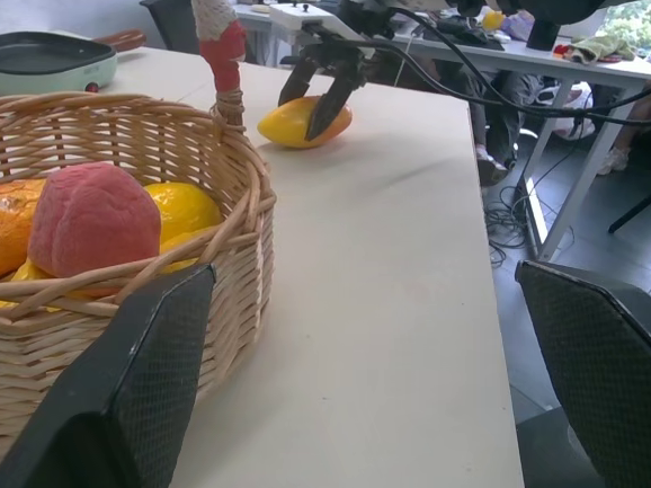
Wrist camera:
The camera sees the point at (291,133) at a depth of forty-seven centimetres.
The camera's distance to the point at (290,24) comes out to forty-two centimetres.
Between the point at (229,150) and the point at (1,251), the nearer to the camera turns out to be the point at (1,251).
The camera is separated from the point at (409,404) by twenty-four centimetres.
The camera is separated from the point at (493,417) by twenty-four centimetres.
